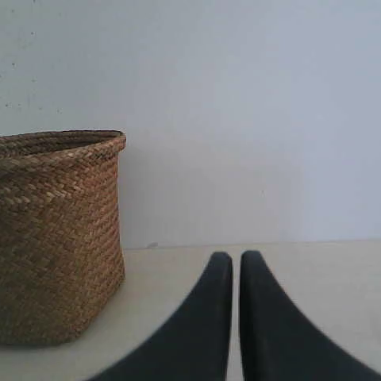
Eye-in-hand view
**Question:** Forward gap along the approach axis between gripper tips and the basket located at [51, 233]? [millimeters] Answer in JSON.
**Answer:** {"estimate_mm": 304}

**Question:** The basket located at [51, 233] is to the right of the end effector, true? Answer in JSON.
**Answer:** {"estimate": false}

